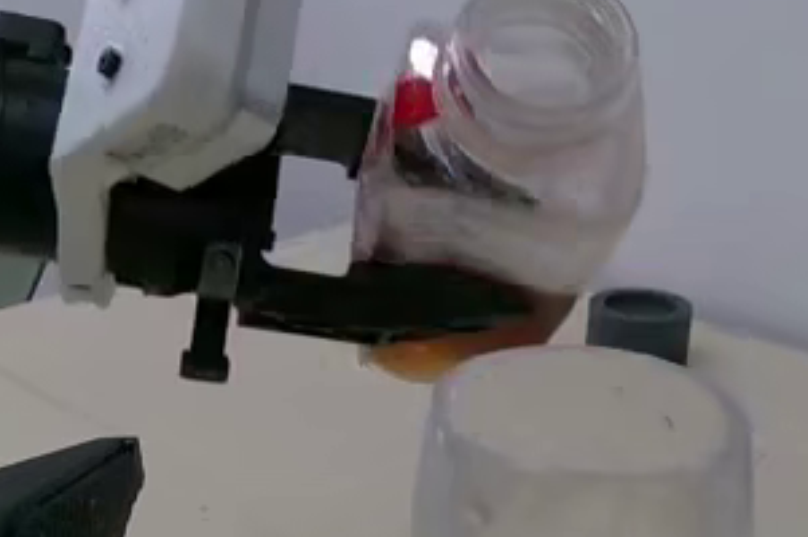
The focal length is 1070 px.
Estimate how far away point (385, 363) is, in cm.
26.9
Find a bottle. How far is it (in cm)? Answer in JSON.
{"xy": [503, 157], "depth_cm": 21.3}
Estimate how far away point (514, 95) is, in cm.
20.7
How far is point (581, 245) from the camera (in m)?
0.233
